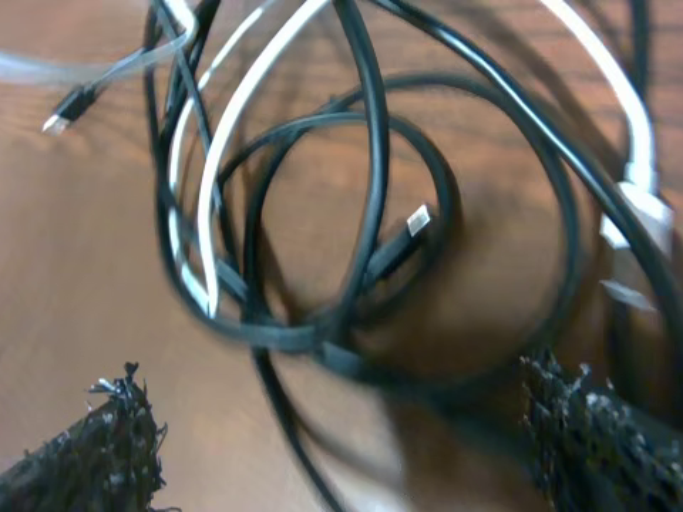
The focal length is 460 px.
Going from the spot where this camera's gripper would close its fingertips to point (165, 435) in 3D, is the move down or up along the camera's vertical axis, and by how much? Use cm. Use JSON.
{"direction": "down", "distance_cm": 3.5}

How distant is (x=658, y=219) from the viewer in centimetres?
11.4

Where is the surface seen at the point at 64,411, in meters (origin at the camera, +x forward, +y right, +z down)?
(0.212, -0.130, 0.073)

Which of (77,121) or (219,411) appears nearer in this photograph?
(219,411)

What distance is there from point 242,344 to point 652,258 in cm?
12.9

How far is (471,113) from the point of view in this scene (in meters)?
0.154

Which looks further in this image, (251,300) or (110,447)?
(251,300)

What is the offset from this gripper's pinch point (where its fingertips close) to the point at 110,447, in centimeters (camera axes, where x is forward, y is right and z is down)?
(-1.7, -3.7, -0.1)

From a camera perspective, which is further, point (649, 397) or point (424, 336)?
point (424, 336)

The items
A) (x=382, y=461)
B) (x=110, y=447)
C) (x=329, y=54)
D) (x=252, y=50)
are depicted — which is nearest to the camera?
(x=110, y=447)

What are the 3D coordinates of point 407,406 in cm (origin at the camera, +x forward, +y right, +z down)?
(13.2, 1.9, 4.3)

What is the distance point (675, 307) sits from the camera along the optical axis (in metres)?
0.106

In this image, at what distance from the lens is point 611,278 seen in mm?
117

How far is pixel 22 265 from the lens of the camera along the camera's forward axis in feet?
0.928

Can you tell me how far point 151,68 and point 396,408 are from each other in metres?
0.254

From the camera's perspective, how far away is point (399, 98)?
171 millimetres

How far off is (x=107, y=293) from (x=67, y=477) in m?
0.176

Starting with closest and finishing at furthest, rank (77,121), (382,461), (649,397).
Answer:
(649,397) < (382,461) < (77,121)

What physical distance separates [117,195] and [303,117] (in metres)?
0.126

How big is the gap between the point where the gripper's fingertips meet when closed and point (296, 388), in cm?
5.9

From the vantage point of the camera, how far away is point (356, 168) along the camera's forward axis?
17.1 cm

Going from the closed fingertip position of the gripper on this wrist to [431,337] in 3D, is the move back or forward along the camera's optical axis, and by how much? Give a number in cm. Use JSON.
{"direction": "forward", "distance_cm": 4.0}

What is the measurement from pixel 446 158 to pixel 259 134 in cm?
9.1

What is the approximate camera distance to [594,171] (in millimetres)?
121

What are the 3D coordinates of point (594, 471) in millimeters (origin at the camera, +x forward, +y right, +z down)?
(66, 35, 30)

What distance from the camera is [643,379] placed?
0.107 metres

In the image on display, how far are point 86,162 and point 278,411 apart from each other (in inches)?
8.66
